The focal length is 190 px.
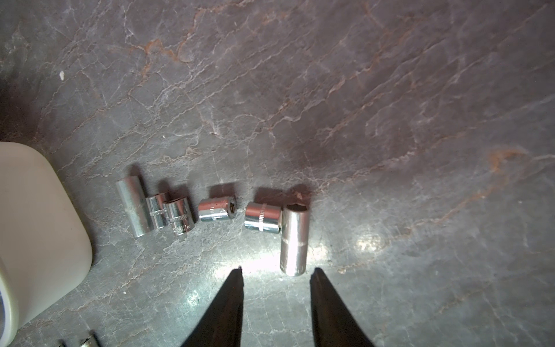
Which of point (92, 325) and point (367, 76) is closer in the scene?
point (367, 76)

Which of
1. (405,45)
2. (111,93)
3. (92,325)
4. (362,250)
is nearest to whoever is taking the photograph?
(405,45)

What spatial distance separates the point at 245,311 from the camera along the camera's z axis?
6.94 inches

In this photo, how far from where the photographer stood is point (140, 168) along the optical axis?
0.17 meters

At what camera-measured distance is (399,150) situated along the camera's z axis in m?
0.13

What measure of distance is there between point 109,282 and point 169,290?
0.07 m

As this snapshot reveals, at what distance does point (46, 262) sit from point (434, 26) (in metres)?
0.31

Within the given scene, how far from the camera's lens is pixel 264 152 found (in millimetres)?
151

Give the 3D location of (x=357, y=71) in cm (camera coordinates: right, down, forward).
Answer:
(5.6, -6.2, 13.1)

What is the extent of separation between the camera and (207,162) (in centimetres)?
16.1

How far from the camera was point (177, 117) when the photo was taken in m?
0.16

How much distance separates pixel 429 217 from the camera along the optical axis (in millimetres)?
135

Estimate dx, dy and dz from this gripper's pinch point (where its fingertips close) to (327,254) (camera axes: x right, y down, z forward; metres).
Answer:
(0.041, 0.011, 0.058)

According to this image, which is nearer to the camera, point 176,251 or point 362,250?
point 362,250

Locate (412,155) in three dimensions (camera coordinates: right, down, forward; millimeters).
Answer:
(93, -10, 131)

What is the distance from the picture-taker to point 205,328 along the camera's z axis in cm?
6.2

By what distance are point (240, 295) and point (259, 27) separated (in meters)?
0.16

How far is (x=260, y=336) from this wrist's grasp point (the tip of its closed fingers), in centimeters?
12.2

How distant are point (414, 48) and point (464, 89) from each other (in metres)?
0.04

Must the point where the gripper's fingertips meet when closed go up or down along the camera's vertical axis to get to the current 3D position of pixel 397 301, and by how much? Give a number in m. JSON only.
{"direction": "down", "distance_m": 0.042}

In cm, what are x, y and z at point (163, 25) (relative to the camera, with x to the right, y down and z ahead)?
(-8.6, -10.6, 15.2)

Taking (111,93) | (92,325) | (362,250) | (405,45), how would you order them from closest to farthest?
1. (405,45)
2. (362,250)
3. (111,93)
4. (92,325)

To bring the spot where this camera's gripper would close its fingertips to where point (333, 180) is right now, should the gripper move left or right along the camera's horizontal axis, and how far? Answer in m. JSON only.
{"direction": "right", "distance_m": 0.043}

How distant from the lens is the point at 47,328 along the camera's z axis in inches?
9.12

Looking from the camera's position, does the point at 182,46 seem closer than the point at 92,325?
Yes

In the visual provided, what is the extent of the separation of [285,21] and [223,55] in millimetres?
50

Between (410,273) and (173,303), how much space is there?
0.21 meters
